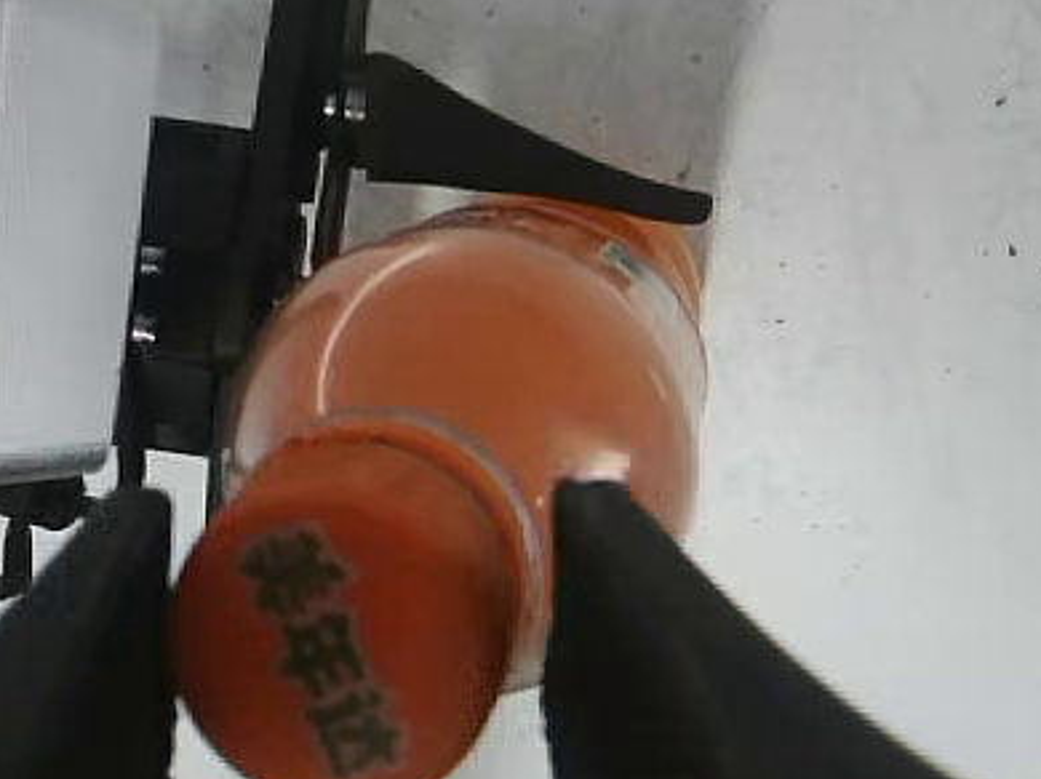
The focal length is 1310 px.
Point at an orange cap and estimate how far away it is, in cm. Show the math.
Location: (348, 596)
Edge pixels: (183, 575), (508, 662)
Apparent size = √((508 - 183)² + (662 - 575)²) = 336 px
True size ≈ 2.8 cm
Distance from the camera = focal length × true size / apparent size = 1310 × 2.8 / 336 = 10.9 cm
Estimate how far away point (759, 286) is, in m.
0.327
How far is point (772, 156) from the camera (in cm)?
32.1
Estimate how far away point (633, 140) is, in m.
0.328
